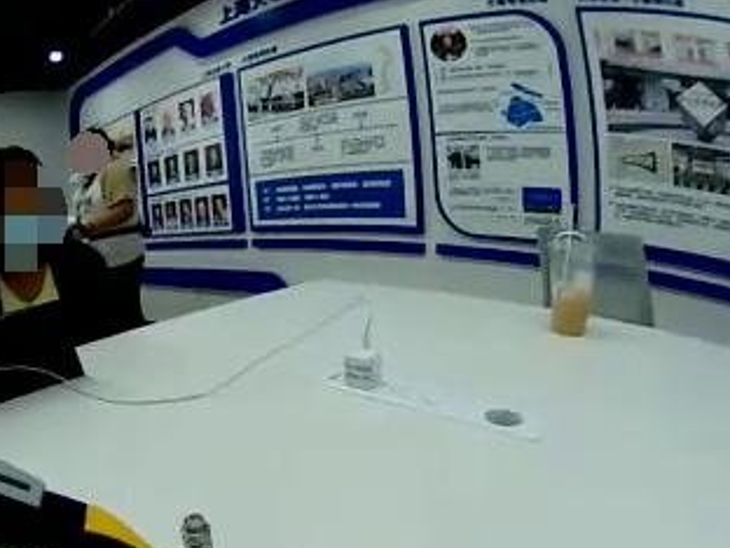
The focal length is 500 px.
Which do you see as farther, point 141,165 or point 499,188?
point 141,165

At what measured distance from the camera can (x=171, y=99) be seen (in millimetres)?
3298

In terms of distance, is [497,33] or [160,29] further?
[160,29]

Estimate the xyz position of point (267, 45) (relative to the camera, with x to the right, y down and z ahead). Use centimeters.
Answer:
(-50.0, -141.1, 273.5)

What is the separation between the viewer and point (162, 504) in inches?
12.34

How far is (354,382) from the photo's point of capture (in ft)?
1.80

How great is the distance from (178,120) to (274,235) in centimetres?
121.1

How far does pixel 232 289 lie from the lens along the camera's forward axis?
330.8 cm

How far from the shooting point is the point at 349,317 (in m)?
0.91

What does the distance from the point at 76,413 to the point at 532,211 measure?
202.0cm

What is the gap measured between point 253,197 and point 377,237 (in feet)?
2.97

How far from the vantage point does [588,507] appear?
1.048 feet

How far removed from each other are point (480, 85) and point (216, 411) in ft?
6.76

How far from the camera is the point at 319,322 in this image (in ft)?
2.84

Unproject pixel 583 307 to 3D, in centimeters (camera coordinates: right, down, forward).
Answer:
(37.6, 3.8, 78.7)

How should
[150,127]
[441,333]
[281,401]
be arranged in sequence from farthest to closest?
[150,127] > [441,333] > [281,401]

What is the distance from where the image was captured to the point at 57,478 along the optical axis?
335 millimetres

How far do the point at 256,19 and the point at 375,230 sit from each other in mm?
1533

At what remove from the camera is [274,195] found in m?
2.94

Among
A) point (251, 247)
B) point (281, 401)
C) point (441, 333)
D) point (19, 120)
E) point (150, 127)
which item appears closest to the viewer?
point (281, 401)

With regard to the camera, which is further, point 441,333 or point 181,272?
point 181,272

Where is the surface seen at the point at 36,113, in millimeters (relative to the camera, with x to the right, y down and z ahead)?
(-3133, -1848, 4024)

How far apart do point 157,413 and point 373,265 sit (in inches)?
86.75
